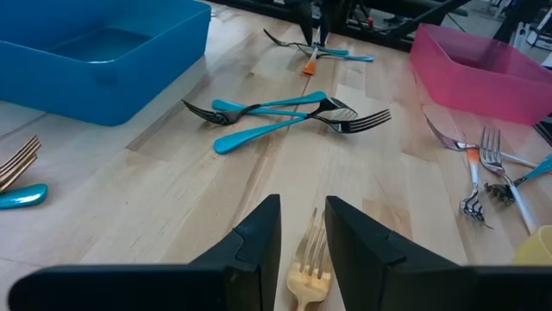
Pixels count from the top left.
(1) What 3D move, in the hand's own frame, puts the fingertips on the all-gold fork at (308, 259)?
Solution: 0.4 in to the right; 3.2 in down; 2.6 in forward
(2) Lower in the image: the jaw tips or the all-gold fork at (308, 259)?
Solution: the all-gold fork at (308, 259)
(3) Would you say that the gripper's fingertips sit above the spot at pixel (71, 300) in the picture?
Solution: yes
